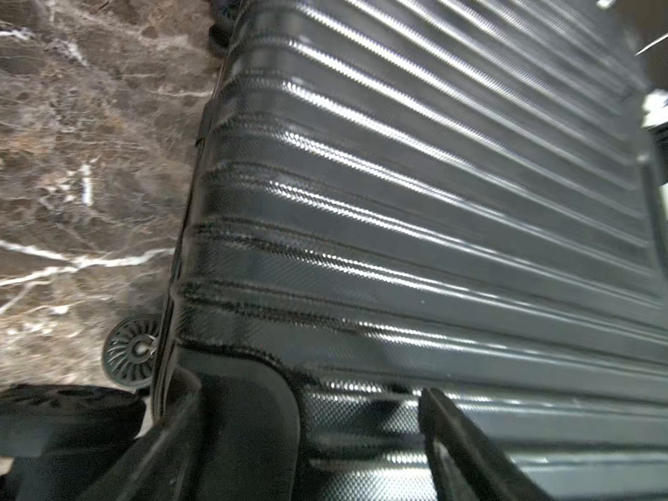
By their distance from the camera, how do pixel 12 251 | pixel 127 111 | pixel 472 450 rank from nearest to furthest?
pixel 472 450
pixel 12 251
pixel 127 111

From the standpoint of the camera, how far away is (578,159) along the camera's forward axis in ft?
0.63

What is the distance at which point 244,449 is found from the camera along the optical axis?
3.35 inches

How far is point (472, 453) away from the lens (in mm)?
71

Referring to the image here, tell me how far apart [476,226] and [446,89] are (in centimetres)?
7.1

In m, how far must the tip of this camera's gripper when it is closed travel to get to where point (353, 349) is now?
0.02

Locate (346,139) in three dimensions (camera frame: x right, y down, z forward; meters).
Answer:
(0.005, -0.046, 0.124)

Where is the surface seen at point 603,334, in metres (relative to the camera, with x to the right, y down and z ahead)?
(0.148, 0.043, 0.170)

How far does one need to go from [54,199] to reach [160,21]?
222mm

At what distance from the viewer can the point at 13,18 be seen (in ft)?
0.78

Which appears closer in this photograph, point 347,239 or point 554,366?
point 347,239

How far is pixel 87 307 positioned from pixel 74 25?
27.0cm

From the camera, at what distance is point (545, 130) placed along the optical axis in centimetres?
18.4

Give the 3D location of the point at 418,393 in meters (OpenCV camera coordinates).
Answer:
(0.032, 0.052, 0.114)

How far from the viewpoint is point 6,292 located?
0.21 meters

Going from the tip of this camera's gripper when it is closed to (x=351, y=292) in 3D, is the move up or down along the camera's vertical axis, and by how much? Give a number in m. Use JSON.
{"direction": "up", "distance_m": 0.033}

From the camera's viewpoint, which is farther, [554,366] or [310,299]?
[554,366]

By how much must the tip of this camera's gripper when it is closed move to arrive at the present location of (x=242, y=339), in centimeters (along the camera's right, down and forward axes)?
(-2.2, -2.1, -0.5)

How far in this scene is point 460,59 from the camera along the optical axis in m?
0.17

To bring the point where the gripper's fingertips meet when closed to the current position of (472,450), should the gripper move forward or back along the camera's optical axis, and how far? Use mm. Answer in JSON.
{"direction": "back", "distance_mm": 24}

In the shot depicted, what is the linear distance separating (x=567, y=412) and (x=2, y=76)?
1.574ft

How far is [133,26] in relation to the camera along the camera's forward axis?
0.937 feet

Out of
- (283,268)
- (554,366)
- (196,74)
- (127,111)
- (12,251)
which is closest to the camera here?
(283,268)

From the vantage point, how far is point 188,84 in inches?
11.88

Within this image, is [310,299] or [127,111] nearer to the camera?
[310,299]

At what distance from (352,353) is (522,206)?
0.12 m
